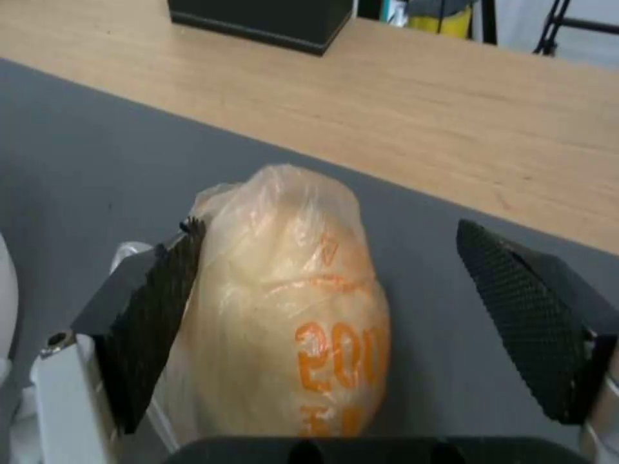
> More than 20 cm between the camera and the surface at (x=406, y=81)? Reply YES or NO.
YES.
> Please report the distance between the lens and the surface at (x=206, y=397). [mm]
It's about 97 mm away.
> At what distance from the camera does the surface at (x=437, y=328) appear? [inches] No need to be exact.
Looks like 6 in.
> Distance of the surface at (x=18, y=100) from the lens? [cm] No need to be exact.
Approximately 25 cm.
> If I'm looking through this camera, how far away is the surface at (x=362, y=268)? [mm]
112 mm from the camera.
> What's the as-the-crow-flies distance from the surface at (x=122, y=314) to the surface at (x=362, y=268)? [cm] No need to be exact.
It's about 7 cm.
